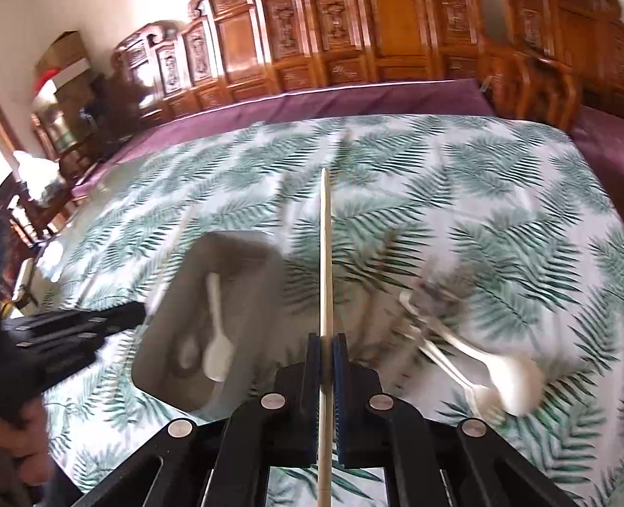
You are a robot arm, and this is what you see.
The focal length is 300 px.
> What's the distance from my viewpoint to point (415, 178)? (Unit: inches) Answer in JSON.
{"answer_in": 16.3}
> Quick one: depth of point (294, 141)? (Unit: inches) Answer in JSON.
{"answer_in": 22.6}
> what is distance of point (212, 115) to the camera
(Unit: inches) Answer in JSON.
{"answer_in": 48.4}
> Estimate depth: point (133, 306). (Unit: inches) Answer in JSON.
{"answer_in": 8.1}
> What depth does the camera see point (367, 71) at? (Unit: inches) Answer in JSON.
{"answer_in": 41.0}
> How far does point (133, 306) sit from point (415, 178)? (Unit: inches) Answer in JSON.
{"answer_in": 15.5}
